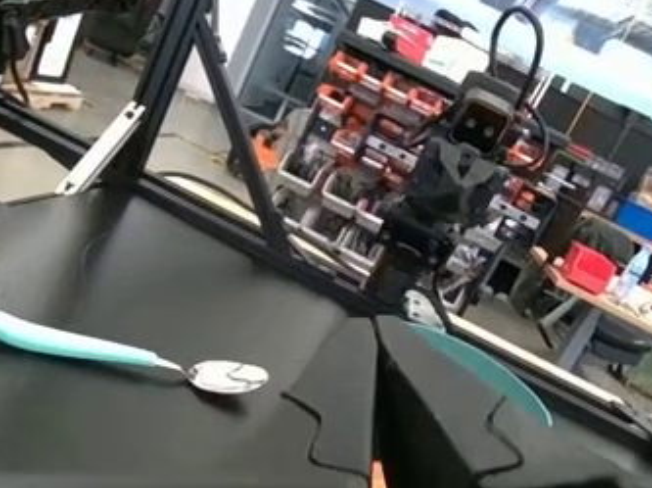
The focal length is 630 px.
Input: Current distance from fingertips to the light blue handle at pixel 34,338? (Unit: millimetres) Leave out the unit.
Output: 352
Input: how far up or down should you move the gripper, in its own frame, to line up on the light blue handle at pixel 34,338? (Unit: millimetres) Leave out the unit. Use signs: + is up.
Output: -148
